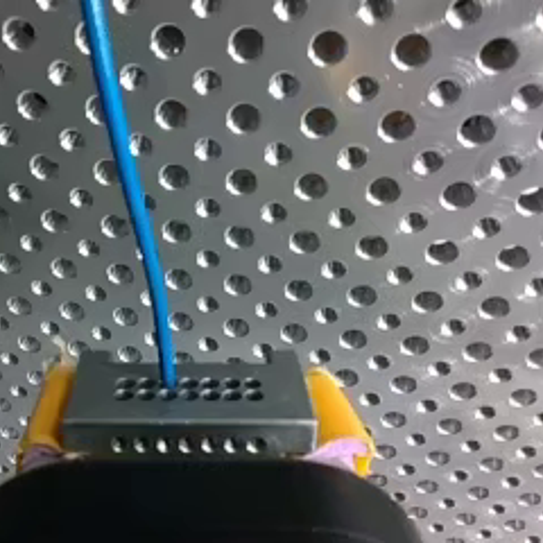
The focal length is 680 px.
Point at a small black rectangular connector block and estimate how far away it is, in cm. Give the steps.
Pixel: (234, 412)
Opposite edges: (69, 404), (311, 404)
Size in the image = 311 - 69 = 242 px
Physical size ≈ 3.9 cm
Depth = focal length · physical size / size in the image = 680 · 3.9 / 242 = 11.0 cm
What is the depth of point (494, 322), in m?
0.220
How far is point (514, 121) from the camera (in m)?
0.175
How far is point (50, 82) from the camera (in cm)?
18.9
